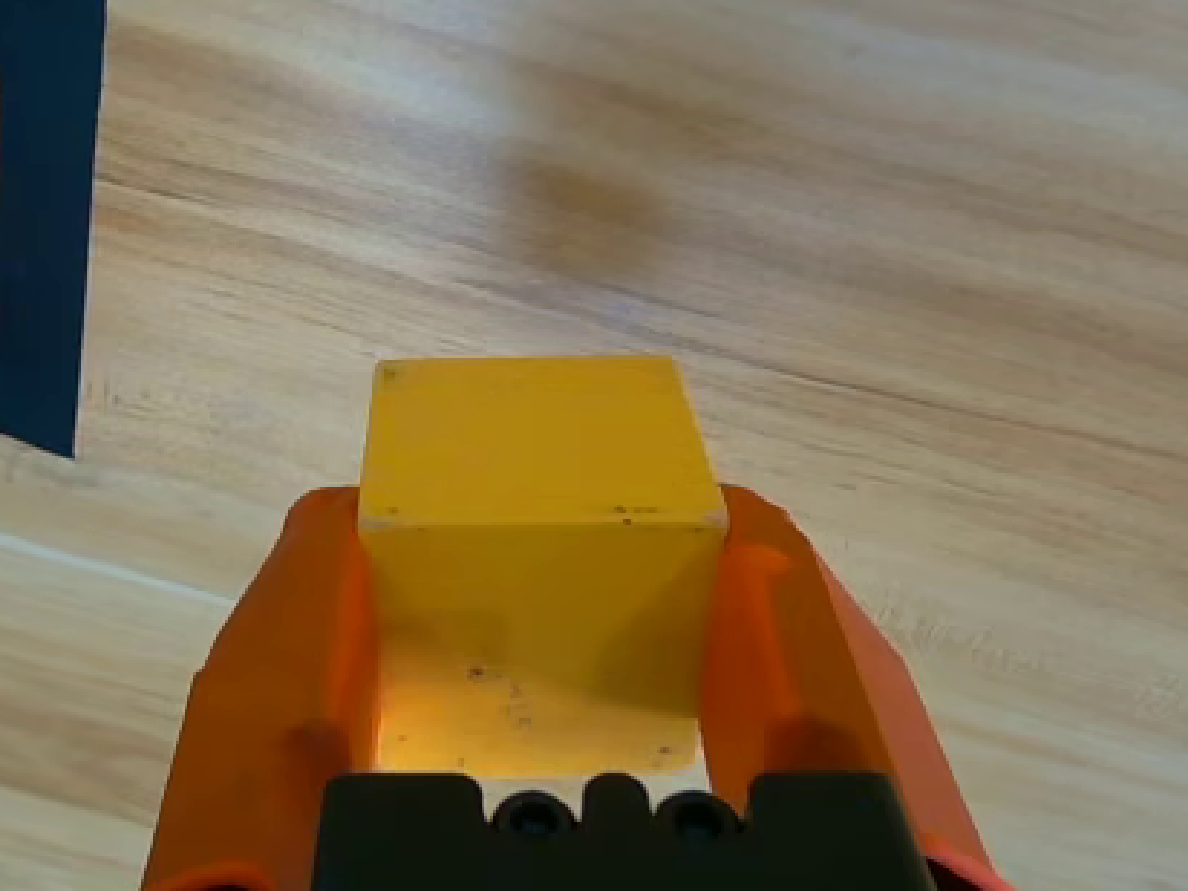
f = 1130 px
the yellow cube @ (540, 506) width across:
39 mm
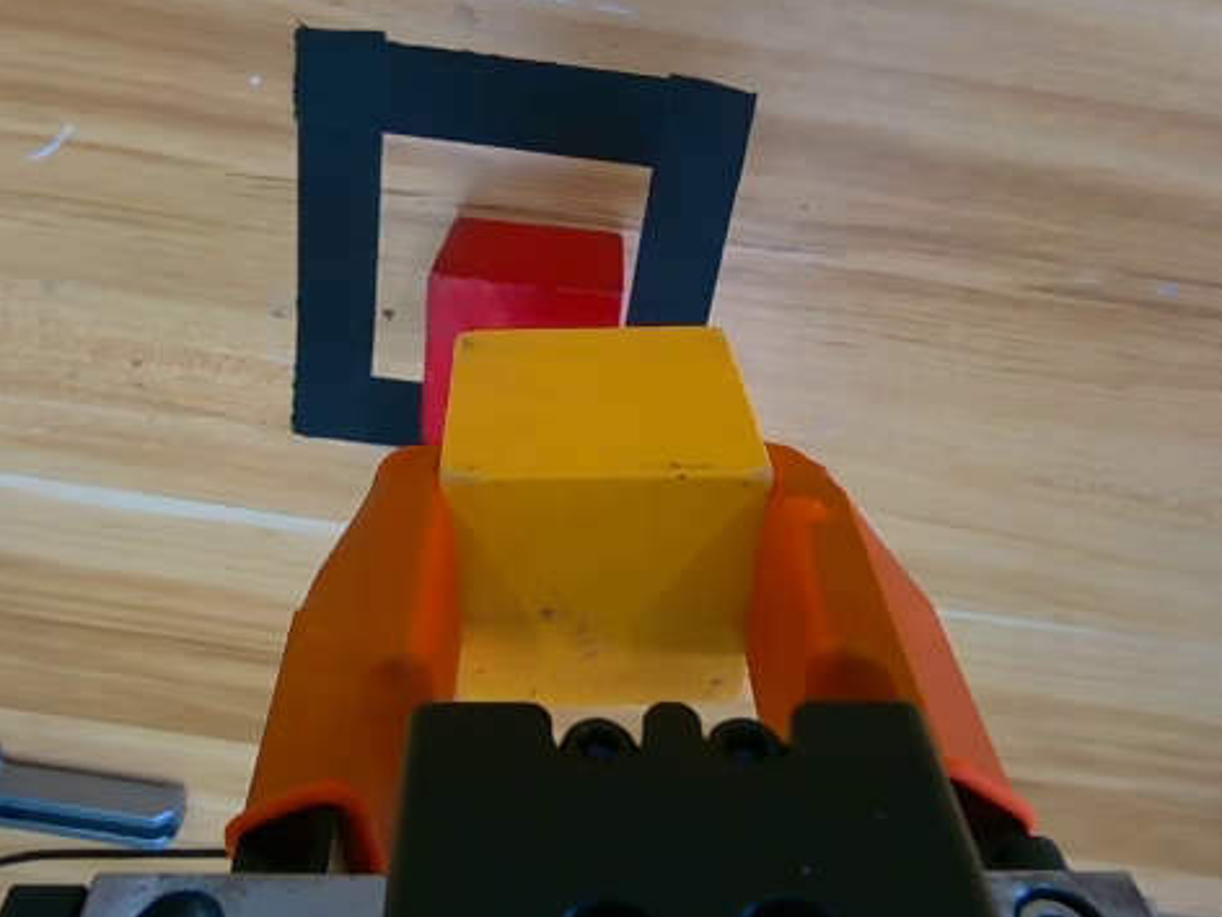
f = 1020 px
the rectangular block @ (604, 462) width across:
39 mm
